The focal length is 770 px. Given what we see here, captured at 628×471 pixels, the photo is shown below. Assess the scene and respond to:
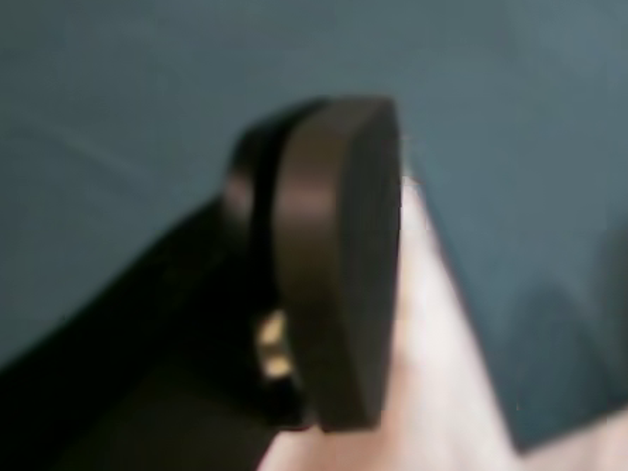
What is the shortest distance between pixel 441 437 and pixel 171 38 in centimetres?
13.0

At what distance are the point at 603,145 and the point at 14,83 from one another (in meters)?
0.203

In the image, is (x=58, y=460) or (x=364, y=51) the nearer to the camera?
(x=58, y=460)

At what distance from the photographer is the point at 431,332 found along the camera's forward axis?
0.159m

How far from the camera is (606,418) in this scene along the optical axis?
0.134 meters

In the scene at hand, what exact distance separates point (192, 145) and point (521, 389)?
4.40 inches

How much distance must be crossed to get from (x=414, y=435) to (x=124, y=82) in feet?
0.438

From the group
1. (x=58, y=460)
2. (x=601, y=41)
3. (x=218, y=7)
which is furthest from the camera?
(x=218, y=7)

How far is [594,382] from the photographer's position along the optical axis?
13.5cm

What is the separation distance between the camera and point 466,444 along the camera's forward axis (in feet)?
0.501

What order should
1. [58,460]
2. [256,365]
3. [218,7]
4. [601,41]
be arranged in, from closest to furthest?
[58,460] → [256,365] → [601,41] → [218,7]

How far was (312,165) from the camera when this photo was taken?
8.7 centimetres

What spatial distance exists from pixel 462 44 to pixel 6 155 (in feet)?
0.571

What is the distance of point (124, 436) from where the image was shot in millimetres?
73

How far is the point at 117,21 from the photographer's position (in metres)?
0.239

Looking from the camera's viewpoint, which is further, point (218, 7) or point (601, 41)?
point (218, 7)

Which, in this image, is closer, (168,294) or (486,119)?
(168,294)

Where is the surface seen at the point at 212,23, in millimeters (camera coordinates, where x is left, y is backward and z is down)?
(25, -211, -55)

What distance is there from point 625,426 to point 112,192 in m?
0.161

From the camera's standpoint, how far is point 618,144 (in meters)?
0.132

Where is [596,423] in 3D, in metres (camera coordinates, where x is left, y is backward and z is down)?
(-0.051, -0.135, 0.035)

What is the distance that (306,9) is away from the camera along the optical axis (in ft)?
0.613

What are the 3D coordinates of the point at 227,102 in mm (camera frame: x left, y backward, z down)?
(20, -206, -34)
